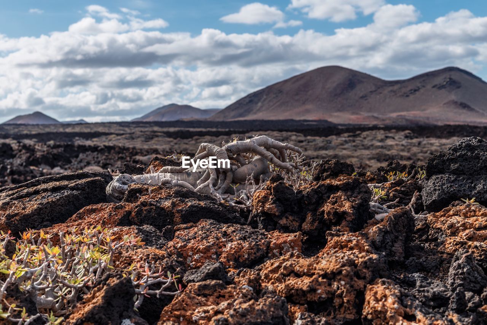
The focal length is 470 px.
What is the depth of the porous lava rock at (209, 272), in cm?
339.1
